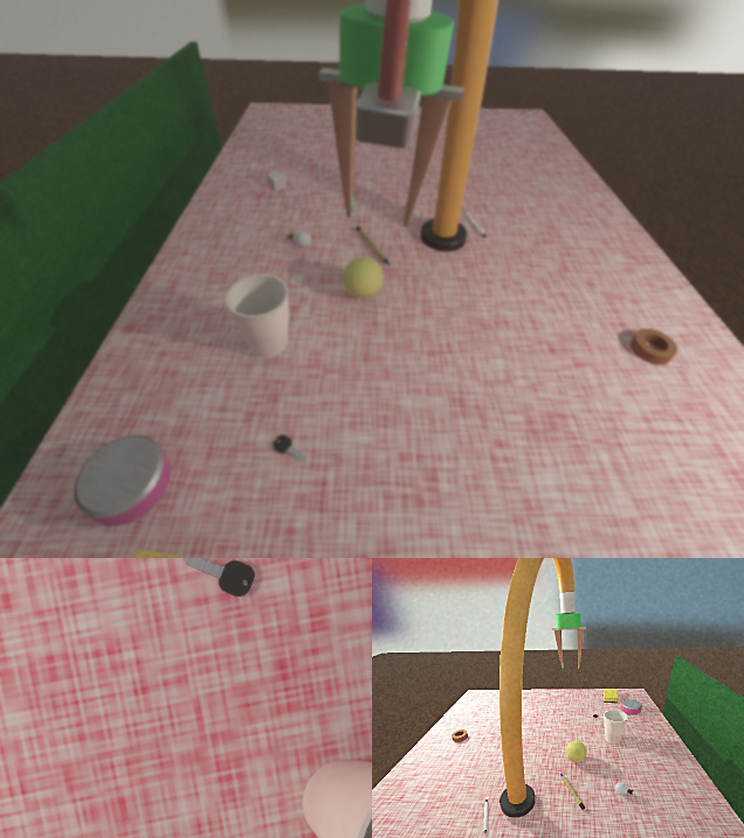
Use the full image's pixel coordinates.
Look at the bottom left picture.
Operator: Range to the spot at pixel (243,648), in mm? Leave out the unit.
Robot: 385
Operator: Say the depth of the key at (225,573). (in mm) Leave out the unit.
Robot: 375
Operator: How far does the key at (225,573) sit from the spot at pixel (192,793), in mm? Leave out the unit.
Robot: 140
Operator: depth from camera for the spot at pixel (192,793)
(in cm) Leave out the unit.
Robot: 38.6
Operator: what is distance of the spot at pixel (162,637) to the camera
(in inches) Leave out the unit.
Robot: 14.7
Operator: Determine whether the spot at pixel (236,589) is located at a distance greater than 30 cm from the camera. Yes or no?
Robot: yes
